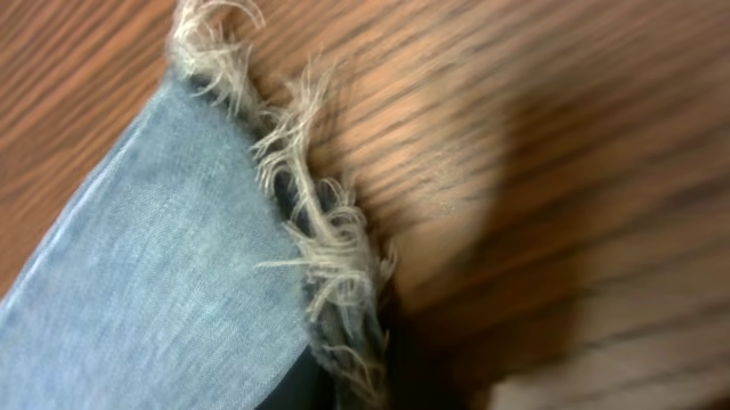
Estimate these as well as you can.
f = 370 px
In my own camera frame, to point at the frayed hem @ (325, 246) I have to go up.
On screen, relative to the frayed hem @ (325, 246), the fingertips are lower.
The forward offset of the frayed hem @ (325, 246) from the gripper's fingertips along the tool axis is 1 centimeter.
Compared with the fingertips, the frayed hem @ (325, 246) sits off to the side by 1 centimeter left.
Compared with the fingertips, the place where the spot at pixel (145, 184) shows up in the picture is higher.
